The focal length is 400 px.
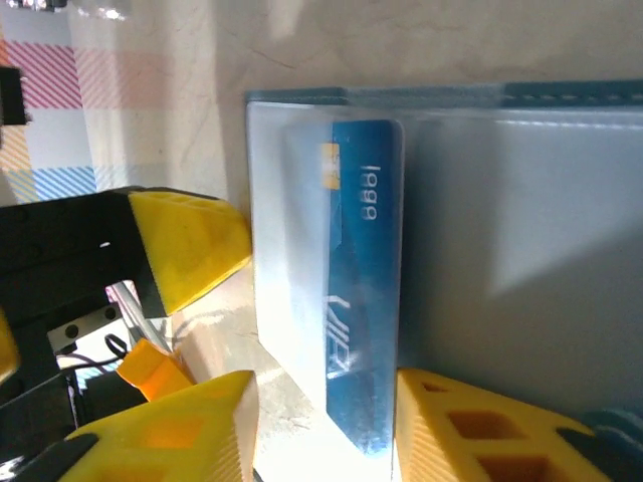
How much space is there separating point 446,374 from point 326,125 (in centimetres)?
7.1

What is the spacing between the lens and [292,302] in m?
0.13

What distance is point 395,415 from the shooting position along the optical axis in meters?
0.09

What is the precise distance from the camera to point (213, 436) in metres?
0.06

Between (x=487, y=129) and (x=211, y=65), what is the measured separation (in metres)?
0.14

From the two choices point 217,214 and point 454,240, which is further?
point 217,214

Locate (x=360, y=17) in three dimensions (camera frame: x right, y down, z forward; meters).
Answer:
(0.011, -0.057, 0.099)

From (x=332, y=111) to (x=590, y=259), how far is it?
7.3 cm

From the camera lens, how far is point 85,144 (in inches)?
24.74

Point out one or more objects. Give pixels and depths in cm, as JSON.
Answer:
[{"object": "blue card", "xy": [364, 261], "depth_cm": 8.5}]

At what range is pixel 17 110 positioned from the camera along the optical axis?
0.498 ft

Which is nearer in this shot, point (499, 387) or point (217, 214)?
point (499, 387)

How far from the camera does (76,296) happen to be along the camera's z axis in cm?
16.9

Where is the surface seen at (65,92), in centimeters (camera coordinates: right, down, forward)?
(-38.5, -22.9, 59.9)

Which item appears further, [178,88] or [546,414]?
[178,88]

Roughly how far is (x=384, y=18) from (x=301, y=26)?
3.5 cm

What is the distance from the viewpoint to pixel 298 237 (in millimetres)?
122

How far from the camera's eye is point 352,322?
91 mm
